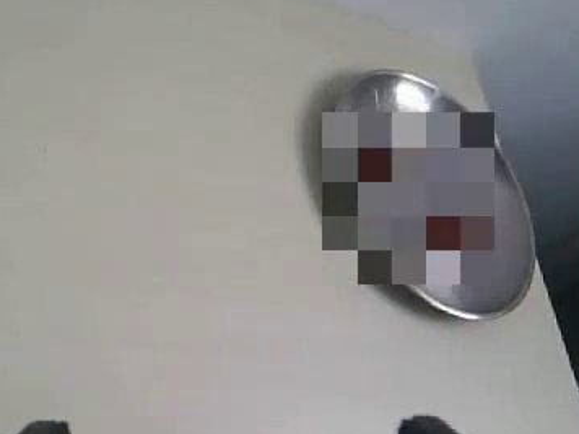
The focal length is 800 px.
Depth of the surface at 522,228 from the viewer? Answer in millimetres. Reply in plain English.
The camera is separated from the surface at 522,228 by 632 millimetres.
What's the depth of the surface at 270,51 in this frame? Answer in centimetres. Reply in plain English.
The camera is separated from the surface at 270,51 by 58.2 centimetres.
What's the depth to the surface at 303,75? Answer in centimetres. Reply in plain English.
The surface at 303,75 appears at a camera distance of 59.2 centimetres.
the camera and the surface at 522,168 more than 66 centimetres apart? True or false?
True
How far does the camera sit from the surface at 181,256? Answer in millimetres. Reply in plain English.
From the viewpoint of this photo, the surface at 181,256 is 449 millimetres away.
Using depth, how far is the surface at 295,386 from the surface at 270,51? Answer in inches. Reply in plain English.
Measured in 3D, the distance from the surface at 295,386 to the surface at 270,51 is 9.9 inches.
